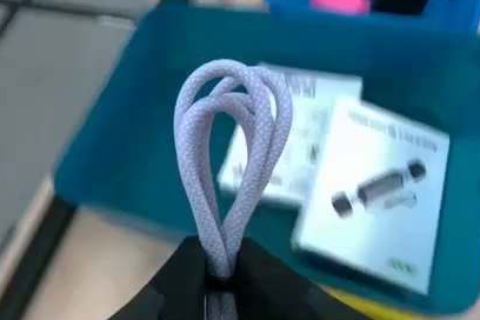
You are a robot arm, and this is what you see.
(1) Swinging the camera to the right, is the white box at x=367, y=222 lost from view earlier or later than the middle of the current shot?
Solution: Later.
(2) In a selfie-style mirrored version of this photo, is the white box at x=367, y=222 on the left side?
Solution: Yes.
